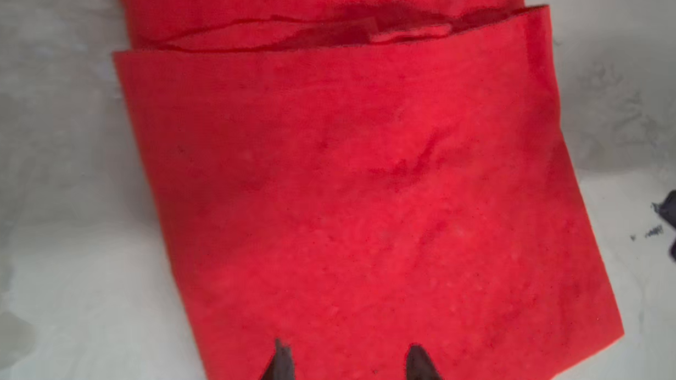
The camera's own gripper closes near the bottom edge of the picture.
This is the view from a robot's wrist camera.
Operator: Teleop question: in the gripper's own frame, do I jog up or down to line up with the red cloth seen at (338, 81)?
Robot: up
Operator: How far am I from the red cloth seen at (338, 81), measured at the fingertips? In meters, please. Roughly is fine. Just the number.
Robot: 0.11
